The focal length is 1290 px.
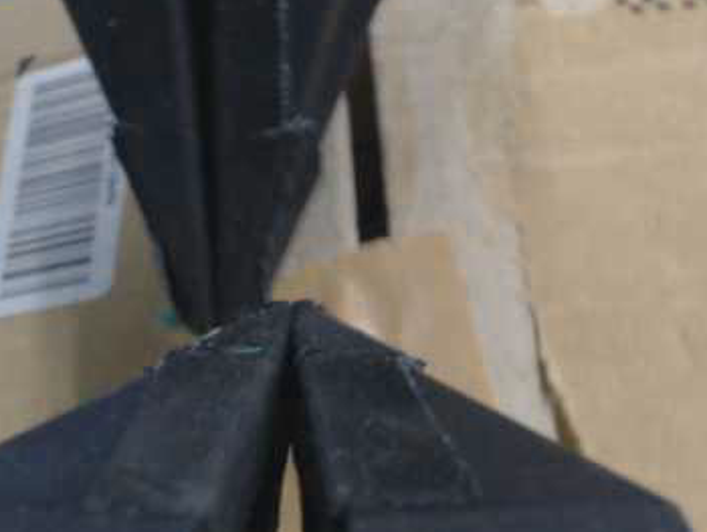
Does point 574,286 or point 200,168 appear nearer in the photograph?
point 200,168

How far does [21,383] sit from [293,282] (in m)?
0.053

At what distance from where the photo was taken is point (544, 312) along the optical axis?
0.214m

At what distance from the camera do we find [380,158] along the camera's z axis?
23.8 centimetres

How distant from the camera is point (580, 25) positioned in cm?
24.7

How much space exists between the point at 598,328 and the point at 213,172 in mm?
88

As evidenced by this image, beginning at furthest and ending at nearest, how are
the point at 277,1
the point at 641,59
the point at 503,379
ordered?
the point at 641,59, the point at 503,379, the point at 277,1

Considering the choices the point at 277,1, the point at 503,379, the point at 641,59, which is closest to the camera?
the point at 277,1

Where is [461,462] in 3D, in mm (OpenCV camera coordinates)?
(7, 13, 87)

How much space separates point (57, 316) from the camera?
0.231 meters

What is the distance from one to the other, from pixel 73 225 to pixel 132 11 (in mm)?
108

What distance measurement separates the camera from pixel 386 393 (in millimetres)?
106

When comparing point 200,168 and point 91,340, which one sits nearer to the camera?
point 200,168

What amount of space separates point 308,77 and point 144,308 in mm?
95

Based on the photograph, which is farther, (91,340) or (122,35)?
(91,340)

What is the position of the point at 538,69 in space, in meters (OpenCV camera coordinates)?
(0.034, -0.037, 0.242)

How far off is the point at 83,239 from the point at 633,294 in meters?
0.100

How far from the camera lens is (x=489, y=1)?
0.824ft

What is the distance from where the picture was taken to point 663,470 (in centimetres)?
19.8

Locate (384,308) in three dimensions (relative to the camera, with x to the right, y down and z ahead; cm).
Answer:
(0.5, 0.7, 21.5)

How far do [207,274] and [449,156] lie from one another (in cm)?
8.9

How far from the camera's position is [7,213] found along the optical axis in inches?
9.83

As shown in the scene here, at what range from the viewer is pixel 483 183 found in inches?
9.01
